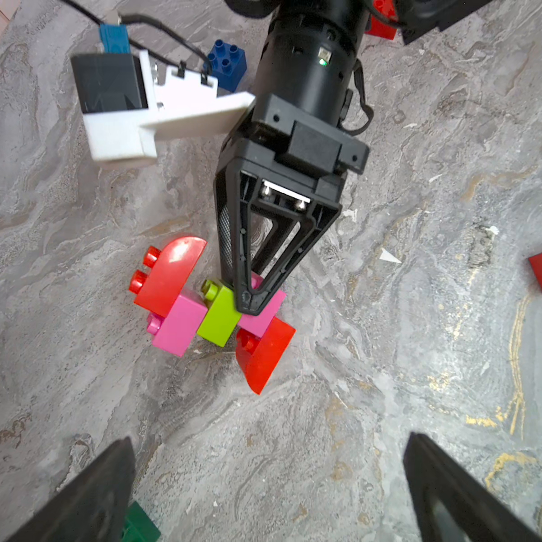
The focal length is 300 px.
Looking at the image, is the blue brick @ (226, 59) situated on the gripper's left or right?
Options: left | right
left
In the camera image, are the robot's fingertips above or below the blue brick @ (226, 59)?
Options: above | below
below
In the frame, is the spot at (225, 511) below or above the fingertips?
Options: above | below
below
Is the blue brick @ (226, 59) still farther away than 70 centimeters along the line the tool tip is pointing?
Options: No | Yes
No
